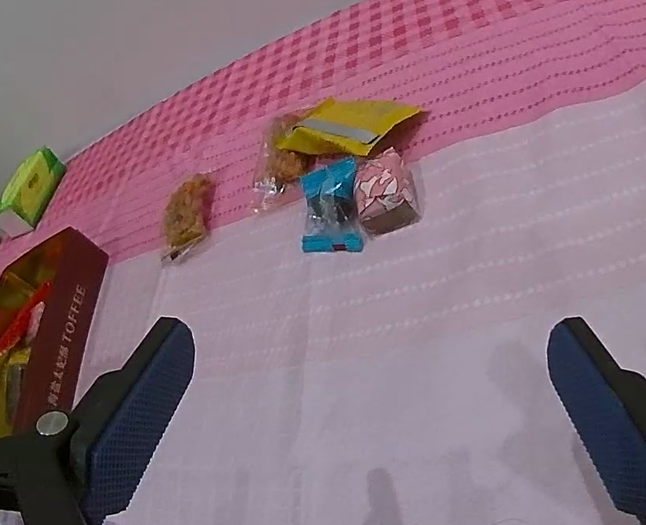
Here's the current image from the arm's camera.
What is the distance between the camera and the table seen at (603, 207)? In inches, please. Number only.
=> 9
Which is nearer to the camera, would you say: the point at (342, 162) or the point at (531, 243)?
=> point at (531, 243)
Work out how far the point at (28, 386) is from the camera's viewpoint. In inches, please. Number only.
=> 13
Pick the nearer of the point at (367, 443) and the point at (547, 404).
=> point at (547, 404)
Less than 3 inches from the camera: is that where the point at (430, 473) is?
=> no
